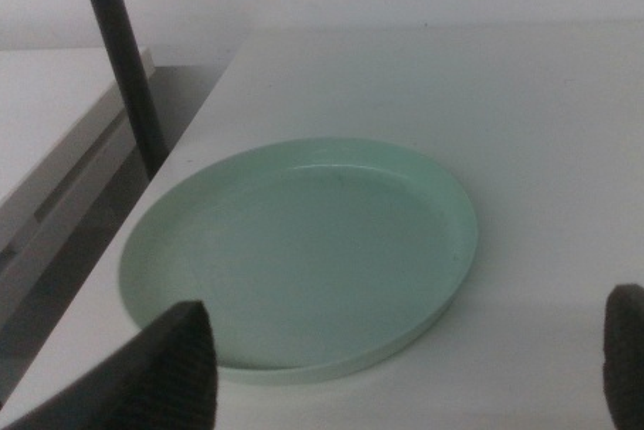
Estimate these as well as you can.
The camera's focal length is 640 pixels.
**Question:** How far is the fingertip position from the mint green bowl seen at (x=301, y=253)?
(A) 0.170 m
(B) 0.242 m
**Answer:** (B) 0.242 m

